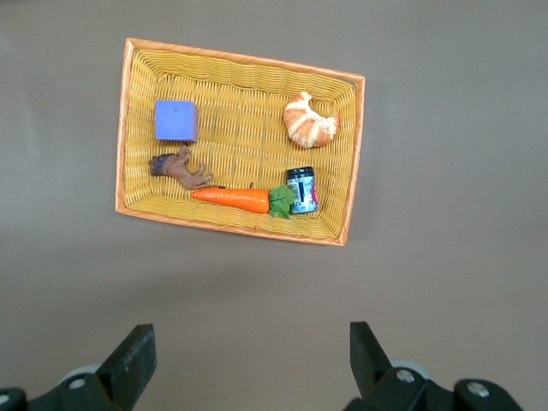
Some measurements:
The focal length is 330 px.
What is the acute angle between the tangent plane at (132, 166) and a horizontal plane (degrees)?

Approximately 67 deg

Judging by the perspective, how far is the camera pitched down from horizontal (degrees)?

Approximately 87 deg

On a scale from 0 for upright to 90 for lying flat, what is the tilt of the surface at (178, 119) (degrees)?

Approximately 87 deg

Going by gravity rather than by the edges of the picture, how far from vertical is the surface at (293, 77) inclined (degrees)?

Approximately 23 deg

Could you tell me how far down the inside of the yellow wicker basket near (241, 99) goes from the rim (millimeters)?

Approximately 70 mm

